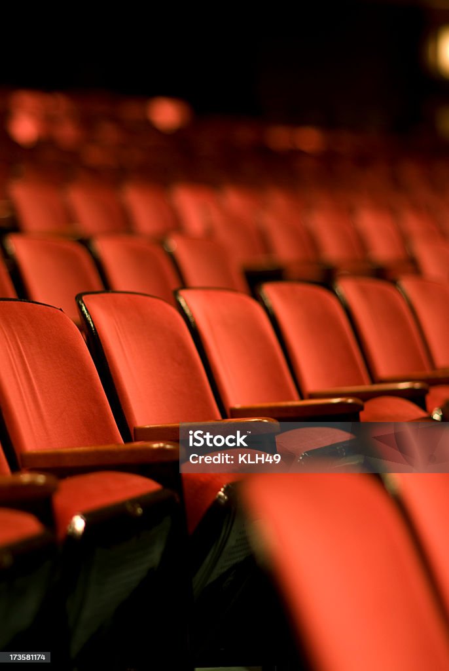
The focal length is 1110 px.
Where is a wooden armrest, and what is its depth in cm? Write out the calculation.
Location: (101, 457)
Endpoints: (20, 461), (178, 451)
Span in pixels = √((178 - 20)² + (461 - 451)²) = 158 px
Actual span ≈ 41.2 cm
Depth = focal length × actual span / span in pixels = 1110 × 41.2 / 158 = 289.4 cm
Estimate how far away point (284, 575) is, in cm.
209.1
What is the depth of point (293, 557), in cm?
210.1
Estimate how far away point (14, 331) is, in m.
3.182
